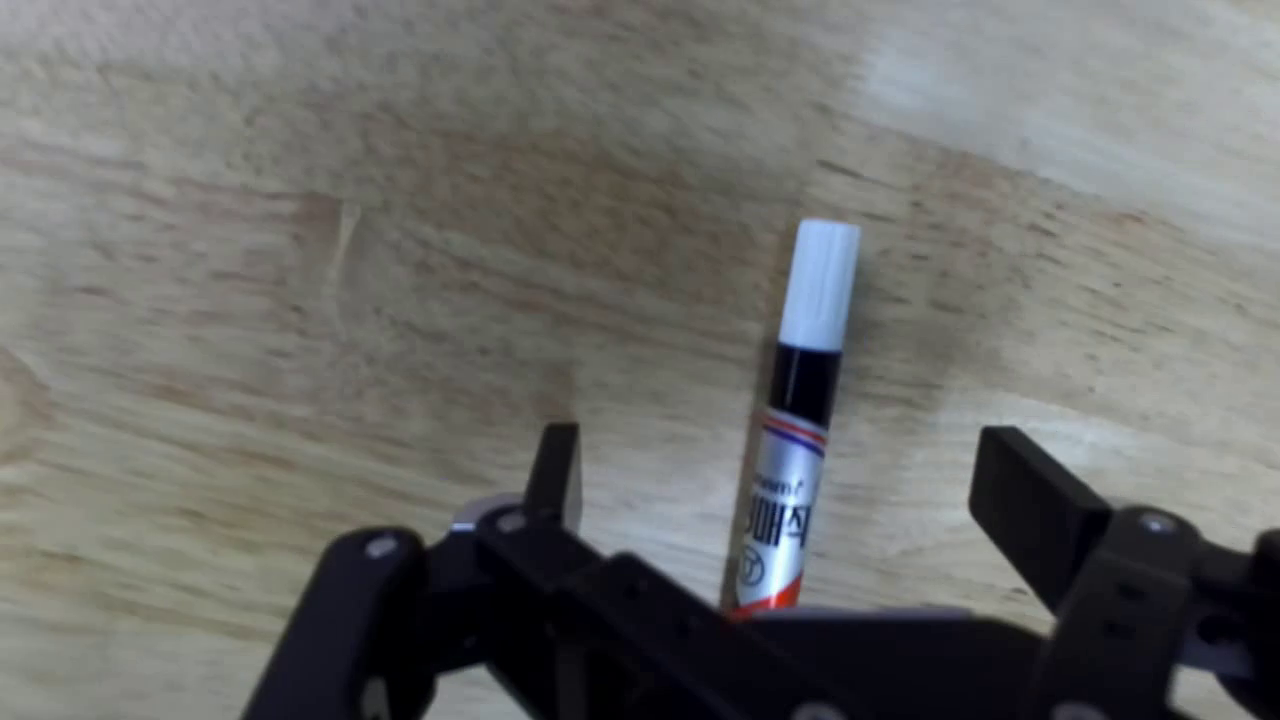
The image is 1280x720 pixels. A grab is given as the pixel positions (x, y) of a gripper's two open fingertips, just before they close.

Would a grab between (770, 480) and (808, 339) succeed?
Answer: No

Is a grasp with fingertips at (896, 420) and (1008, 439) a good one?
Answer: No

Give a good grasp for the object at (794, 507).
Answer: [[711, 408], [861, 425]]

